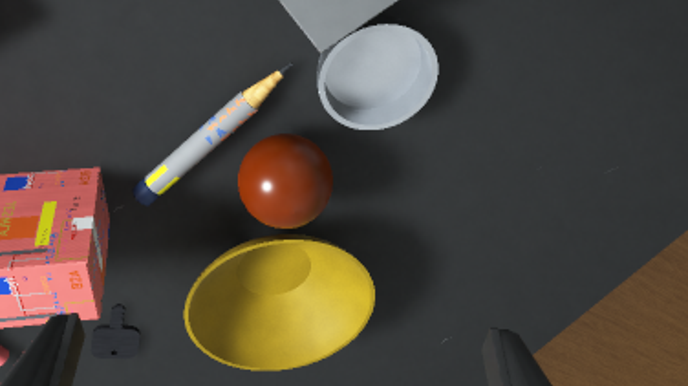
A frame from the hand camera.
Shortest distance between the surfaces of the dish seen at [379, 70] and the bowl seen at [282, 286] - 2.3 inches
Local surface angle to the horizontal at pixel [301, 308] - 40 degrees
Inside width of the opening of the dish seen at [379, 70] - 1.9 inches
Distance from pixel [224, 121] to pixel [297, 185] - 1.8 inches
